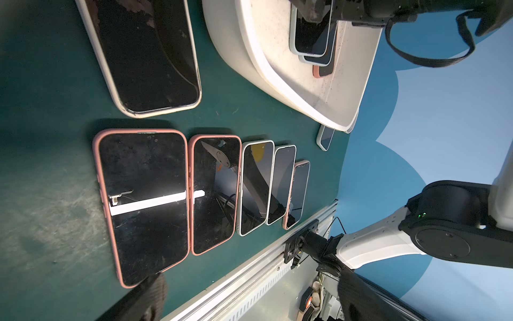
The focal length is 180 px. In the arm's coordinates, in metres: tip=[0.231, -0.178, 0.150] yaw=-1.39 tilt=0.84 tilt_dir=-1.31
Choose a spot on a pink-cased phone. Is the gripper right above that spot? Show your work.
Pink-cased phone: at (107, 132)
Spot straight below the gripper: (153, 191)
Error right in the picture ≈ -0.021 m
Error up in the picture ≈ 0.058 m
Picture right, in the arm's axes = (cos(yaw), sin(yaw)) = (cos(-1.39), sin(-1.39)) = (0.180, -0.984)
Picture up, in the arm's axes = (-sin(yaw), cos(yaw)) = (0.984, 0.180)
Move = error right * picture right + error up * picture up = -0.021 * (0.180, -0.984) + 0.058 * (0.984, 0.180) = (0.053, 0.031) m
Goal = tip + move = (0.231, -0.178) + (0.053, 0.031) = (0.284, -0.147) m
Distance to move = sqrt(0.053^2 + 0.031^2) = 0.061 m
Lined up (within 0.02 m)? 0.061 >= 0.02, so no
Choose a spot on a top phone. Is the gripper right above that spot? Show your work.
Top phone: at (139, 34)
Spot straight below the gripper: (153, 191)
Error right in the picture ≈ 0.016 m (measured in the arm's xy plane; from this camera angle, the point appears left of the landing spot)
Error up in the picture ≈ 0.121 m
Picture right, in the arm's axes = (cos(yaw), sin(yaw)) = (cos(-1.39), sin(-1.39)) = (0.180, -0.984)
Picture up, in the arm's axes = (-sin(yaw), cos(yaw)) = (0.984, 0.180)
Move = error right * picture right + error up * picture up = 0.016 * (0.180, -0.984) + 0.121 * (0.984, 0.180) = (0.122, 0.006) m
Goal = tip + move = (0.231, -0.178) + (0.122, 0.006) = (0.353, -0.172) m
Distance to move = sqrt(0.122^2 + 0.006^2) = 0.122 m
Lined up (within 0.02 m)? 0.122 >= 0.02, so no
